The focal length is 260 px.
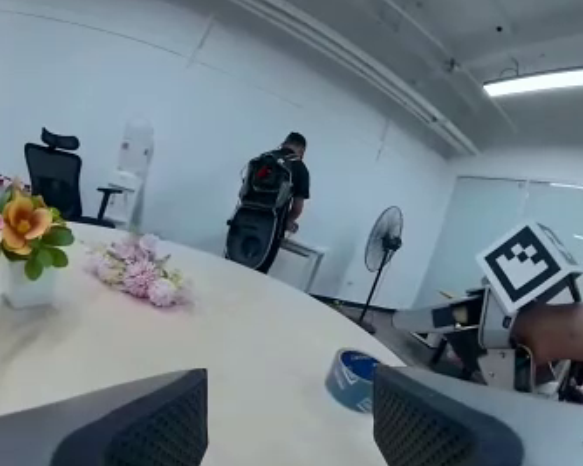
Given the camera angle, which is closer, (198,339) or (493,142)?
(198,339)

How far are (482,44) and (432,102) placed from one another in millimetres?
1053

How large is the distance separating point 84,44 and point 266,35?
1.915 m

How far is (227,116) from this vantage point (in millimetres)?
2621

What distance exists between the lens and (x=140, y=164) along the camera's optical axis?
2.223m

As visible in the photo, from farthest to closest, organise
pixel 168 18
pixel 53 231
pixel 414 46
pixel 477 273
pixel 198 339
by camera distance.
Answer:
pixel 477 273, pixel 414 46, pixel 168 18, pixel 198 339, pixel 53 231

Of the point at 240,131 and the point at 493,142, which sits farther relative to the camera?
the point at 493,142

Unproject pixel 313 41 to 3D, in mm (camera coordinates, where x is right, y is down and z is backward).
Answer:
(226, -2028, -2458)

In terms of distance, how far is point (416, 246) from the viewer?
3890 mm

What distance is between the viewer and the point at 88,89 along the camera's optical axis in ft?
6.673

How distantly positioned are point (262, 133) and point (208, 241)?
1310 mm

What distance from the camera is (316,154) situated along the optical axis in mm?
3067

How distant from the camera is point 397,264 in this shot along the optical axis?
3784 millimetres

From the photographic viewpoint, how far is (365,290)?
3.656 m

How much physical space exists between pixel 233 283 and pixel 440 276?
12.451ft

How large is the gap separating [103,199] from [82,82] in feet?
4.294

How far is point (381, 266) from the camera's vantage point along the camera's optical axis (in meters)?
2.914

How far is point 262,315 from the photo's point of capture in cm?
51.8

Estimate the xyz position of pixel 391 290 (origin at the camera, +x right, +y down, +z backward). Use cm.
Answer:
(153.5, 87.4, -383.1)

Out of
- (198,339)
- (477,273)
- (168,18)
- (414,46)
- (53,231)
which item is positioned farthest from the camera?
(477,273)

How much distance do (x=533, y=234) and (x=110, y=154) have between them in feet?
9.632

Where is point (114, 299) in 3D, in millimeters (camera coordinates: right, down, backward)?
(-279, 102, -363)

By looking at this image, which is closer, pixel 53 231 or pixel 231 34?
pixel 53 231
